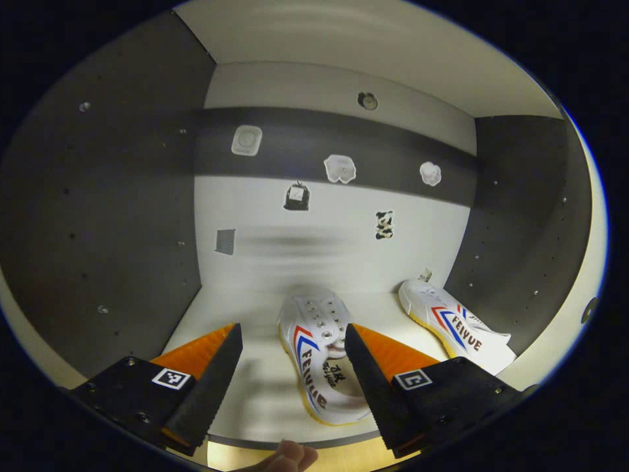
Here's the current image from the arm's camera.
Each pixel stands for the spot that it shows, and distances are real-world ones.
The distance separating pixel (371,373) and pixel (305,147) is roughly 285 millimeters.
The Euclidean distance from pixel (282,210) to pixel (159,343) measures 259 millimeters.
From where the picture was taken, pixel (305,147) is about 262 millimeters away.
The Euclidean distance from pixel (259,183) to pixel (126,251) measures 199 millimeters.
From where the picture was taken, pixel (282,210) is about 293 millimeters away.
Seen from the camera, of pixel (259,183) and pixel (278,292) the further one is pixel (278,292).
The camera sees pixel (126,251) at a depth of 120 millimeters.
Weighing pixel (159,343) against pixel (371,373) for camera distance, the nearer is pixel (371,373).
